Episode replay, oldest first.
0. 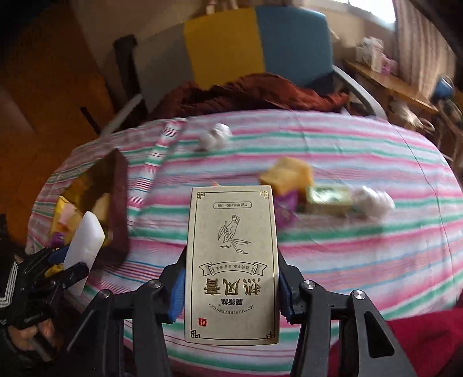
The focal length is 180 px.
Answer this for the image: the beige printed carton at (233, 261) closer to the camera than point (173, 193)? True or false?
true
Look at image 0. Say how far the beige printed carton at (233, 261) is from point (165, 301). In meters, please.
0.042 meters
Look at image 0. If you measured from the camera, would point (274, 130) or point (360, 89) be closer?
point (274, 130)
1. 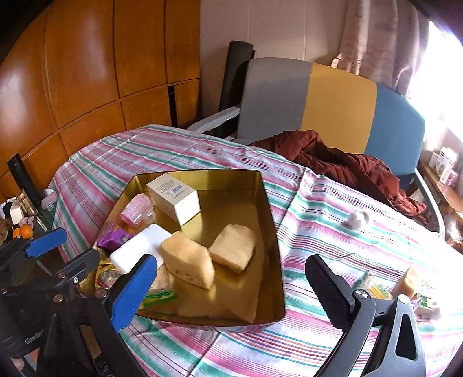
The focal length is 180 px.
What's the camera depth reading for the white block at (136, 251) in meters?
0.215 meters
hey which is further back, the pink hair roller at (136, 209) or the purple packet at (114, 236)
the pink hair roller
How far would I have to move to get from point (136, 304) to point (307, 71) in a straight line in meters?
1.080 meters
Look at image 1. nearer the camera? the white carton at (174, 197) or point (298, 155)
the white carton at (174, 197)
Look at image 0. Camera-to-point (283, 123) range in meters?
0.378 meters
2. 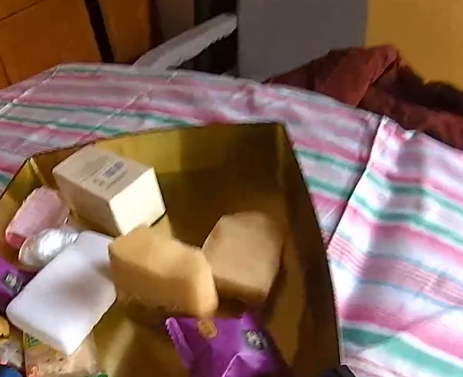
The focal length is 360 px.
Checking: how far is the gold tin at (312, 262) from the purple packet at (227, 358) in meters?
0.093 meters
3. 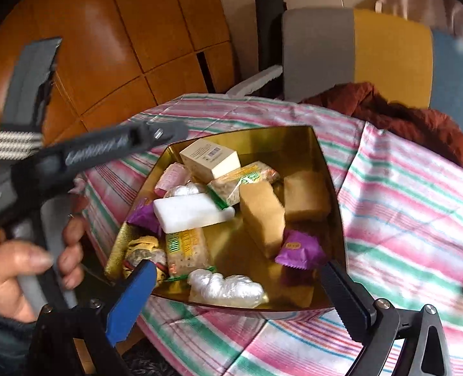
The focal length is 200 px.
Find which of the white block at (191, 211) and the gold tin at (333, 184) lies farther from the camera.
the white block
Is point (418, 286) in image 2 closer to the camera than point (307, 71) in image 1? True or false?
true
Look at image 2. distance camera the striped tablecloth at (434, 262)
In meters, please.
0.269 meters
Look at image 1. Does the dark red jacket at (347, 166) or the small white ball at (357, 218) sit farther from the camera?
the dark red jacket
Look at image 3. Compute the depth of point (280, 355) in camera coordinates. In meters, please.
0.138 meters
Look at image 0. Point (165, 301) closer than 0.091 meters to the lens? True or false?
true
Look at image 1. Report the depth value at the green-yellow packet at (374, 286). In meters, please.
0.195 meters
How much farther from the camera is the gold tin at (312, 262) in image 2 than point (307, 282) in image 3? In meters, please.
0.048 meters
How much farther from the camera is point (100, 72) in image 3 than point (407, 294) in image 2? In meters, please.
0.382 meters
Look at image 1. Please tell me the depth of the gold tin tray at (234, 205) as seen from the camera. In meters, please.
0.350 meters
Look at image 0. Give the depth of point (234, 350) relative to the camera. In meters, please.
0.164 meters
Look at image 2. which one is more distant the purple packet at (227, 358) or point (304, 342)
point (304, 342)
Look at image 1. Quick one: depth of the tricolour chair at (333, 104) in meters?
0.701 meters
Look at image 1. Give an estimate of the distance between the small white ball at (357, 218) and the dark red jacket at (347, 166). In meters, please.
0.277 meters
